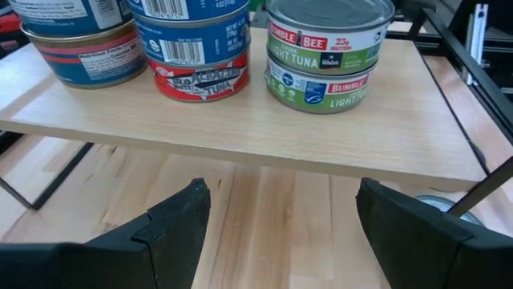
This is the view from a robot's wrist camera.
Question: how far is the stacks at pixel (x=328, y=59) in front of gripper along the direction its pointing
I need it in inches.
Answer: Estimated 3.6 inches.

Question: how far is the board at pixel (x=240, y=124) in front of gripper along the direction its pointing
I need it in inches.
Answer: Estimated 4.0 inches.

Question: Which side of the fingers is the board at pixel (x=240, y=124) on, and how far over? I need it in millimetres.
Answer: About 25 millimetres to the left, I think.

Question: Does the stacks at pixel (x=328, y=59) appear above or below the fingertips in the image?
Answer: In the image, the stacks at pixel (x=328, y=59) is above the fingertips.

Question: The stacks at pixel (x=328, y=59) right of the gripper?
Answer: yes

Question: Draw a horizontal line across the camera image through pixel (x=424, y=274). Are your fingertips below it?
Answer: No.

